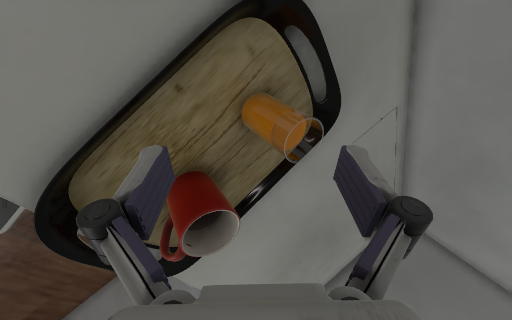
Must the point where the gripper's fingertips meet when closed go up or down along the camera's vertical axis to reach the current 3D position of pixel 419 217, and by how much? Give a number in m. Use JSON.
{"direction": "down", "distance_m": 0.021}

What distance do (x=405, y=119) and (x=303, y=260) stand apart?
48.4cm

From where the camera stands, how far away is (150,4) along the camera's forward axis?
23.3cm

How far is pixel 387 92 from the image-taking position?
0.501 metres

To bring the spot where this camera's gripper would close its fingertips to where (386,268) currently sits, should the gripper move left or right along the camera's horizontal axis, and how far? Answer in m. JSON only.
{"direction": "right", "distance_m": 0.045}

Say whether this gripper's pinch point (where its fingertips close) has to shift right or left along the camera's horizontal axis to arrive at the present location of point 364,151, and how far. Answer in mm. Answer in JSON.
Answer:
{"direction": "right", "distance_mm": 58}

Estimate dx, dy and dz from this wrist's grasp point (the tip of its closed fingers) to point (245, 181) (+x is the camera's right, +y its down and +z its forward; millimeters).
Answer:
(-18, 37, 276)

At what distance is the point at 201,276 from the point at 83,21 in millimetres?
465

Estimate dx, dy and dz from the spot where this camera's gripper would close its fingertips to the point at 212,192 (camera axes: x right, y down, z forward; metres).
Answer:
(-0.057, 0.042, 0.169)

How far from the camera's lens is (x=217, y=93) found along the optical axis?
30.8cm

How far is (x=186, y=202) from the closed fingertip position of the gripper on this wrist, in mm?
184

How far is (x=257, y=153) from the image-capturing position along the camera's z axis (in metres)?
0.394

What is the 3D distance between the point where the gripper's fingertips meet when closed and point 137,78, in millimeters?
201

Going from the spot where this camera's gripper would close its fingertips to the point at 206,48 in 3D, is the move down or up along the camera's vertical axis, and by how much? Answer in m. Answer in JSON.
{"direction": "up", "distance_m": 0.133}

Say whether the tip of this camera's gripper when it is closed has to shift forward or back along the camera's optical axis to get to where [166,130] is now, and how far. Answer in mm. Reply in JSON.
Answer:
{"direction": "forward", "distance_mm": 162}

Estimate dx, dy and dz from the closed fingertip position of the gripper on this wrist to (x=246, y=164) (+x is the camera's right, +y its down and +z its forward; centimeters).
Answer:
(-1.6, 0.6, 25.8)

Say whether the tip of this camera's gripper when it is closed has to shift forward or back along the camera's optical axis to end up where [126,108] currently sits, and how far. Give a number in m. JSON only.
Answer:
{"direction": "forward", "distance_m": 0.112}

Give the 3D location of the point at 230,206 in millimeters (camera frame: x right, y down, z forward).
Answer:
(-33, 60, 298)

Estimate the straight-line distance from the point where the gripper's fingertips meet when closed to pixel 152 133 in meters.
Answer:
0.205

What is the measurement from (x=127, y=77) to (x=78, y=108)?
0.060 m
